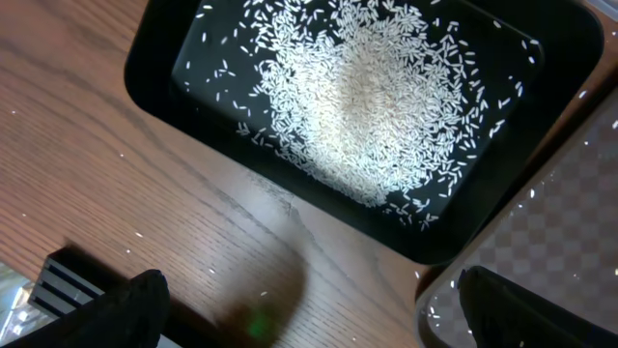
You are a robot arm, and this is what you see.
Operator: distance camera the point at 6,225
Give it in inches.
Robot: 12.0
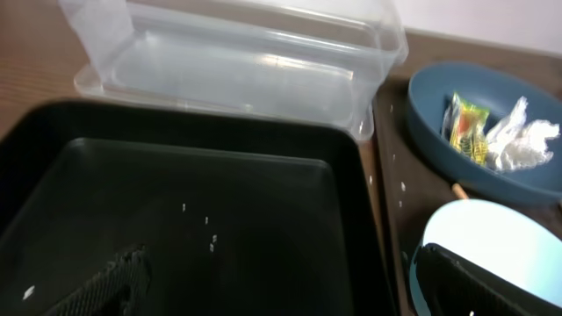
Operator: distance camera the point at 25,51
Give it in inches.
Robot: 13.4
